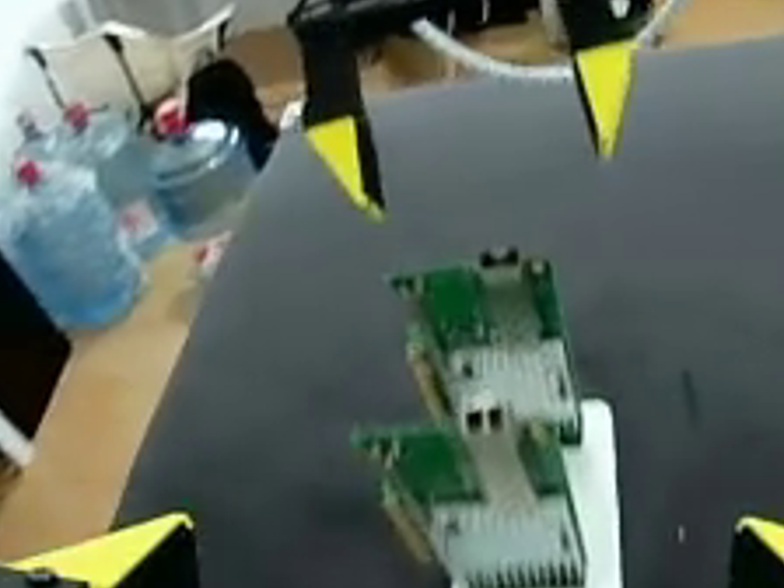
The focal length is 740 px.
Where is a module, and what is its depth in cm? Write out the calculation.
Location: (484, 330)
Edge pixels: (414, 371), (565, 341)
Size in the image = √((565 − 414)² + (371 − 341)²) = 154 px
Physical size ≈ 6.7 cm
Depth = focal length × physical size ÷ size in the image = 740 × 6.7 ÷ 154 = 32.2 cm
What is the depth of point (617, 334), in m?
0.432
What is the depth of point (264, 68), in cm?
291.5
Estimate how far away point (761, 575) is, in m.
0.094
